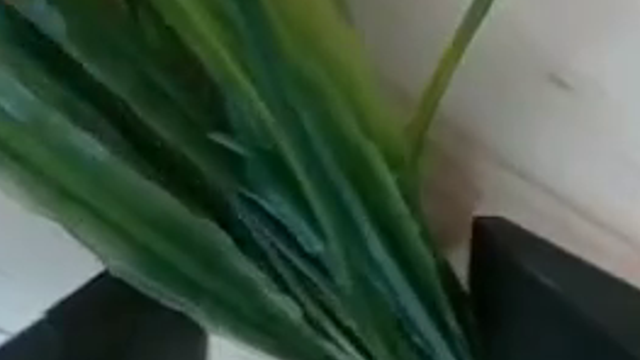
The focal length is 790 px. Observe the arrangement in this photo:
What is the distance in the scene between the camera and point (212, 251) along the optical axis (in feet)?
0.30

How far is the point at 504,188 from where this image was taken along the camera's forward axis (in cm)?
11.7

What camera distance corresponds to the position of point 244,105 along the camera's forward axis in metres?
0.08

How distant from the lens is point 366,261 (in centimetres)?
9.5

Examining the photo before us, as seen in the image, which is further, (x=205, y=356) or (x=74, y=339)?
(x=205, y=356)

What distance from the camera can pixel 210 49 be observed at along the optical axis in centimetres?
8.0

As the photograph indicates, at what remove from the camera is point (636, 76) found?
0.364ft

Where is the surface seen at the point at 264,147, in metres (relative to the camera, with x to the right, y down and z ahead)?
(-0.006, -0.004, 0.086)

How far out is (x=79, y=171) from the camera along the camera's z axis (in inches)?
3.29

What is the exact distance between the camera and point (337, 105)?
0.09 m

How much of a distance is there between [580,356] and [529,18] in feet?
0.15

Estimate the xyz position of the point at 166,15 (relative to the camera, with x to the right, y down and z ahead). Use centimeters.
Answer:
(-1.6, -1.7, 7.8)

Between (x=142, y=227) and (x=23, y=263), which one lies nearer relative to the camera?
(x=142, y=227)

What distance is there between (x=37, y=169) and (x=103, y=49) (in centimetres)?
1.5

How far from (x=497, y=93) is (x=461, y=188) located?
1.5 cm

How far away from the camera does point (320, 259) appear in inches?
3.68

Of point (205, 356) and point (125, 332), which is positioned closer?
point (125, 332)

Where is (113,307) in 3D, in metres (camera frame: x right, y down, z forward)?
(-0.020, 0.012, 0.077)
